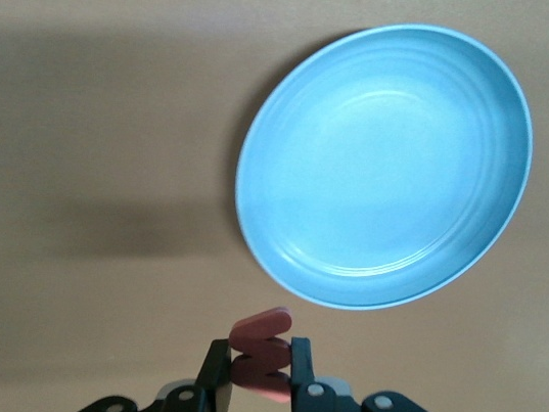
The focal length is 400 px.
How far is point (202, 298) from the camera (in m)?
0.304
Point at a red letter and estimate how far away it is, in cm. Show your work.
Position in the image: (261, 348)
Edges: (259, 392), (260, 313)
Apparent span = √((260 - 259)² + (392 - 313)²) = 79 px
Real span ≈ 3.2 cm
Depth = focal length × real span / apparent span = 400 × 3.2 / 79 = 16.2 cm
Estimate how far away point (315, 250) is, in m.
0.291
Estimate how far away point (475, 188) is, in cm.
28.5
